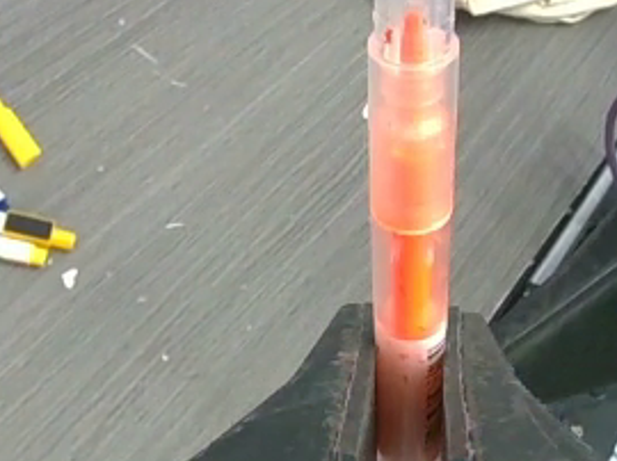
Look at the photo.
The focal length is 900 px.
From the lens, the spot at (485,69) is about 65.9 centimeters away.
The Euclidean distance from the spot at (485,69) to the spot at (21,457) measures 41.5 centimeters.
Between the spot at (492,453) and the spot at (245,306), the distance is 42.3 centimeters.
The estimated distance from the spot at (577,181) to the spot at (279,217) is 24.2 centimeters.
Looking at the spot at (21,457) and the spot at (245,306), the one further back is the spot at (245,306).
